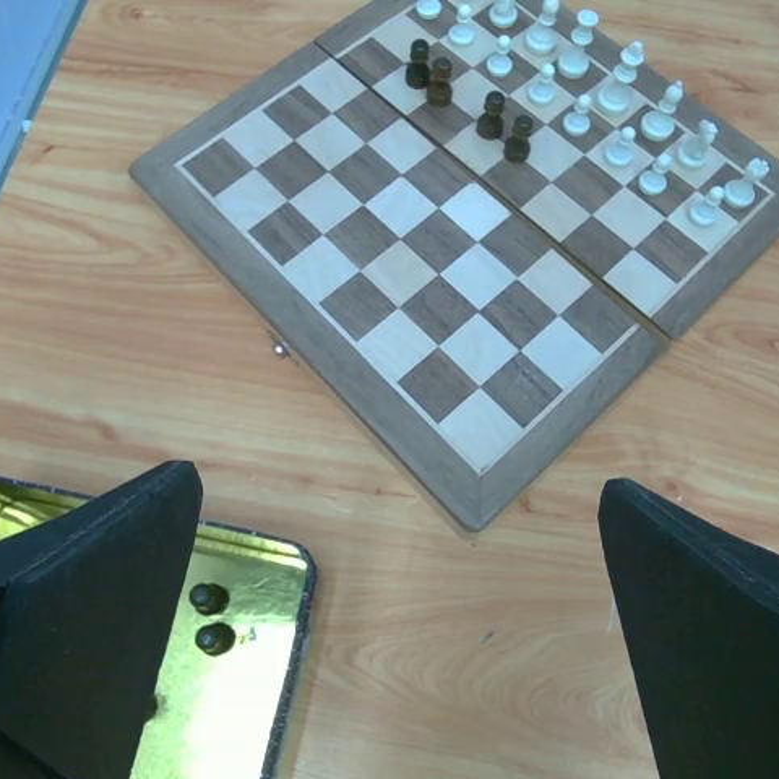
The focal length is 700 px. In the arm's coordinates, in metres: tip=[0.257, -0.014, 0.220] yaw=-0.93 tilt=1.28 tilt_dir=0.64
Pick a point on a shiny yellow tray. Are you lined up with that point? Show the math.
Shiny yellow tray: pixel (223, 697)
Going straight down, the gripper lands at: (395, 605)
Offset right in the picture ≈ -0.080 m
Offset up in the picture ≈ -0.044 m
Picture right, in the arm's axes = (cos(yaw), sin(yaw)) = (cos(-0.93), sin(-0.93)) = (0.598, -0.802)
Picture up, in the arm's axes = (-sin(yaw), cos(yaw)) = (0.802, 0.598)
Move = offset right × picture right + offset up × picture up = -0.080 × (0.598, -0.802) + (-0.044) × (0.802, 0.598) = (-0.083, 0.038) m
Goal = tip + move = (0.257, -0.014) + (-0.083, 0.038) = (0.174, 0.024) m
Length of the move = √((-0.083)² + 0.038²) = 0.091 m
Lined up (within 0.02 m)? 0.091 ≥ 0.02, so no
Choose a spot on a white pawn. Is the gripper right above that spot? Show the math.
White pawn: pixel (576, 120)
Going straight down, the gripper lands at: (395, 605)
Offset right in the picture ≈ 0.101 m
Offset up in the picture ≈ 0.276 m
Picture right, in the arm's axes = (cos(yaw), sin(yaw)) = (cos(-0.93), sin(-0.93)) = (0.598, -0.802)
Picture up, in the arm's axes = (-sin(yaw), cos(yaw)) = (0.802, 0.598)
Move = offset right × picture right + offset up × picture up = 0.101 × (0.598, -0.802) + 0.276 × (0.802, 0.598) = (0.282, 0.084) m
Goal = tip + move = (0.257, -0.014) + (0.282, 0.084) = (0.539, 0.070) m
Length of the move = √(0.282² + 0.084²) = 0.294 m
Lined up (within 0.02 m)? 0.294 ≥ 0.02, so no
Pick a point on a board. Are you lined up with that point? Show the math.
Board: pixel (461, 312)
Going straight down, the gripper lands at: (395, 605)
Offset right in the picture ≈ 0.032 m
Offset up in the picture ≈ 0.148 m
Picture right, in the arm's axes = (cos(yaw), sin(yaw)) = (cos(-0.93), sin(-0.93)) = (0.598, -0.802)
Picture up, in the arm's axes = (-sin(yaw), cos(yaw)) = (0.802, 0.598)
Move = offset right × picture right + offset up × picture up = 0.032 × (0.598, -0.802) + 0.148 × (0.802, 0.598) = (0.138, 0.063) m
Goal = tip + move = (0.257, -0.014) + (0.138, 0.063) = (0.395, 0.049) m
Length of the move = √(0.138² + 0.063²) = 0.152 m
Lined up (within 0.02 m)? 0.152 ≥ 0.02, so no
